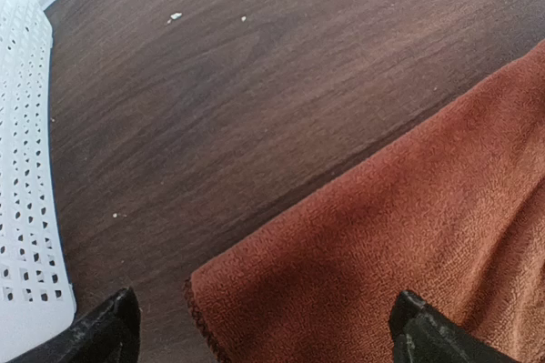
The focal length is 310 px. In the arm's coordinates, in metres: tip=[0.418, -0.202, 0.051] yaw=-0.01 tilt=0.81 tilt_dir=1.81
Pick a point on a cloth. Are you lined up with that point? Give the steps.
Cloth: at (439, 217)
Spot straight below the gripper: (280, 302)
Offset right in the image ~ 0.070 m
Offset up in the image ~ 0.032 m
Image right, in the arm's axes = (cos(yaw), sin(yaw)) = (cos(-0.01), sin(-0.01)) = (1.000, -0.010)
Image up, in the arm's axes = (-sin(yaw), cos(yaw)) = (0.010, 1.000)
Move = offset right * image right + offset up * image up = 0.070 * (1.000, -0.010) + 0.032 * (0.010, 1.000) = (0.070, 0.031) m
New position = tip + move = (0.418, -0.202) + (0.070, 0.031) = (0.488, -0.171) m
Distance to move = sqrt(0.070**2 + 0.031**2) = 0.077 m
Lined up (within 0.02 m)? 0.077 >= 0.02, so no
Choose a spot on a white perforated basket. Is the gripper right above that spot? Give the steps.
White perforated basket: at (18, 299)
Spot straight below the gripper: (280, 302)
Offset right in the image ~ -0.112 m
Offset up in the image ~ -0.012 m
Image right, in the arm's axes = (cos(yaw), sin(yaw)) = (cos(-0.01), sin(-0.01)) = (1.000, -0.010)
Image up, in the arm's axes = (-sin(yaw), cos(yaw)) = (0.010, 1.000)
Move = offset right * image right + offset up * image up = -0.112 * (1.000, -0.010) + (-0.012) * (0.010, 1.000) = (-0.112, -0.011) m
New position = tip + move = (0.418, -0.202) + (-0.112, -0.011) = (0.306, -0.213) m
Distance to move = sqrt((-0.112)**2 + (-0.011)**2) = 0.113 m
Lined up (within 0.02 m)? 0.113 >= 0.02, so no
